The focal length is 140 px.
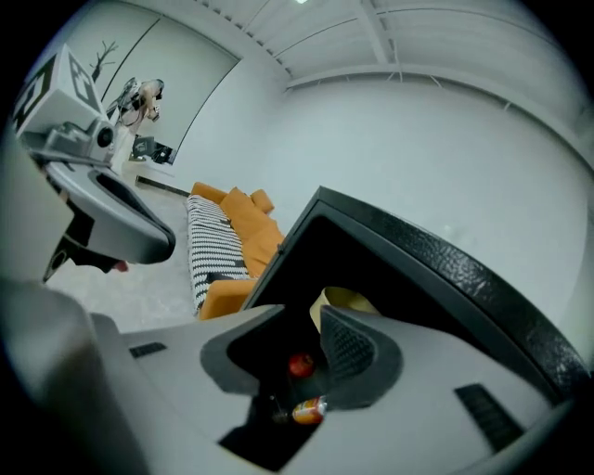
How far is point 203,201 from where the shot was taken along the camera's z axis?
1.45m

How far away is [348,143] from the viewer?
3.308ft

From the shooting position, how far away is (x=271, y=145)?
69.59 inches

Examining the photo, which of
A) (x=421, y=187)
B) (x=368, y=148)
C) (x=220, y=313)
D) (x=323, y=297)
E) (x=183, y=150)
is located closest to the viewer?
(x=323, y=297)

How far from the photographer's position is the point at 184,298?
31.19 inches

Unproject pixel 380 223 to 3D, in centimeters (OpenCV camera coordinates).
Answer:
(5.9, -1.0, 9.7)

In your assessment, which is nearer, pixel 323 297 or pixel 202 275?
pixel 323 297

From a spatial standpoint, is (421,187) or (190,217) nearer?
(421,187)

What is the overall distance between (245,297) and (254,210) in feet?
3.12

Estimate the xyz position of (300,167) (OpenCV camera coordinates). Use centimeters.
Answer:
(-2.0, -68.7, 130.2)

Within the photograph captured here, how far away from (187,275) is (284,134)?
196.6 centimetres

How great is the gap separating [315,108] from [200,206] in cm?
181.3

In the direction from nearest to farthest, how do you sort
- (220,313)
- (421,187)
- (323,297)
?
1. (323,297)
2. (220,313)
3. (421,187)

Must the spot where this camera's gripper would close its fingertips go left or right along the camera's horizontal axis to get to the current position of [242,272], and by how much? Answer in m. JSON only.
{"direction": "left", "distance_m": 0.408}

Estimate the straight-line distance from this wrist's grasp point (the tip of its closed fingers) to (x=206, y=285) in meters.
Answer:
0.79

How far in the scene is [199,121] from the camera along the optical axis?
5.063 feet

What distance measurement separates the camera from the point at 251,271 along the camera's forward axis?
3.041 feet

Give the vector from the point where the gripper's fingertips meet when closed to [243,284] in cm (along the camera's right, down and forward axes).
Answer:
(-27.9, 18.2, 52.4)

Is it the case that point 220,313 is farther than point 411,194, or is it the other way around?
point 411,194

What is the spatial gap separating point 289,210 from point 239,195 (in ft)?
2.51

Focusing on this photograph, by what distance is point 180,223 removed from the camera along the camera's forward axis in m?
1.42

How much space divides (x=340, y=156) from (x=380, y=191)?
481 millimetres

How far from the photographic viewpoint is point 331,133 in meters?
1.14

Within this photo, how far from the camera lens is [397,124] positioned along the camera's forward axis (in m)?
0.76

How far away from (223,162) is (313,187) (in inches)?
78.07

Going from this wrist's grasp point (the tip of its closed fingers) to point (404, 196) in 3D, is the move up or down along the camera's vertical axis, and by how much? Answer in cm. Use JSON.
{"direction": "up", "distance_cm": 29.2}

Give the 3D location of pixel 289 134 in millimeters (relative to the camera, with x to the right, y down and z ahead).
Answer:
(-170, -1329, 1566)
